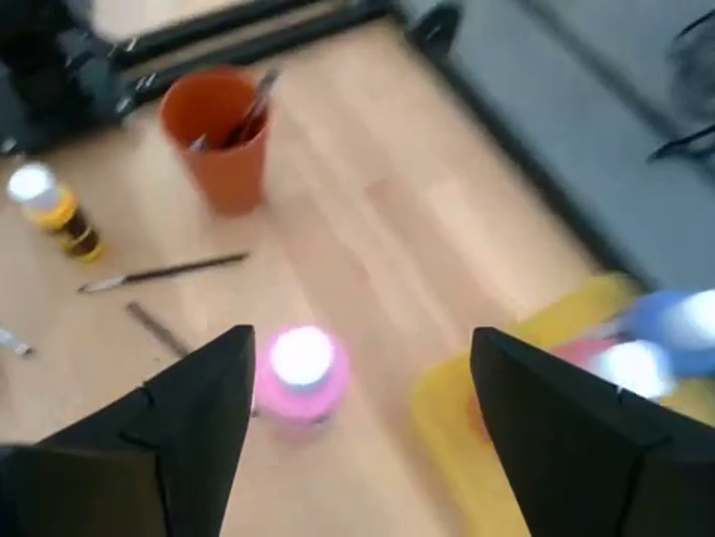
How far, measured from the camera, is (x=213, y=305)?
1.300 feet

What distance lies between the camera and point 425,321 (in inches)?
16.19

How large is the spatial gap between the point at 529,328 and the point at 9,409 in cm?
41.5

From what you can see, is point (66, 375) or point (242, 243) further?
point (242, 243)

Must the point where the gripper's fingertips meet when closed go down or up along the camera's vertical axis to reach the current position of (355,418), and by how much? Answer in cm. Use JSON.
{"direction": "down", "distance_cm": 9.7}

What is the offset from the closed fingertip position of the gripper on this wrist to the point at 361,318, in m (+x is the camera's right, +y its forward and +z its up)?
(-0.001, 0.297, -0.024)

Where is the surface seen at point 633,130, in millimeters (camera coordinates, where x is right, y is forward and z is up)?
(918, 1668, 461)

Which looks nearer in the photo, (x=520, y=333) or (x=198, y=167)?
(x=198, y=167)

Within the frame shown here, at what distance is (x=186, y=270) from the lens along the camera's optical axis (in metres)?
0.406

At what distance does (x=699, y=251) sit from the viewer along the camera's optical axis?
150.1cm

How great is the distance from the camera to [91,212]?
419 millimetres

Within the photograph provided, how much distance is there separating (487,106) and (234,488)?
1.379ft

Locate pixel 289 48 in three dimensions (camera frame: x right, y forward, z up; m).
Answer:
(-0.075, 0.519, 0.239)

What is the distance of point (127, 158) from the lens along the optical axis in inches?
17.54

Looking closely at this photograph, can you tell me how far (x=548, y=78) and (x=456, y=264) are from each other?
1.579 m

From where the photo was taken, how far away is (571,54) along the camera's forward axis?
1.804 meters

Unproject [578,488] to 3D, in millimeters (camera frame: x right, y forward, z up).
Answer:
(32, 73, -32)

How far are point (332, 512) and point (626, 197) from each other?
153.1cm

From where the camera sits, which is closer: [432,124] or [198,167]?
[198,167]

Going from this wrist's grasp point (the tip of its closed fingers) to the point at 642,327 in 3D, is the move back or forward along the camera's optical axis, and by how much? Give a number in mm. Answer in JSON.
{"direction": "forward", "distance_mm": 169}

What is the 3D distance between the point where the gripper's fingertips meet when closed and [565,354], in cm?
19.4

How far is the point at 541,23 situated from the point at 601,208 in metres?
0.815

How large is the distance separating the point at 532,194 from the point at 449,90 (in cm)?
14.4

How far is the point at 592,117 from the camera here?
5.505 ft

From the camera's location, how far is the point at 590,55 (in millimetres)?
1808

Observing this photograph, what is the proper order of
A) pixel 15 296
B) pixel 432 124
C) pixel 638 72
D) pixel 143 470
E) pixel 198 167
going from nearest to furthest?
pixel 143 470 → pixel 198 167 → pixel 15 296 → pixel 432 124 → pixel 638 72

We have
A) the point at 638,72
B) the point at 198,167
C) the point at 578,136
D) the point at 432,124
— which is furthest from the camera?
the point at 638,72
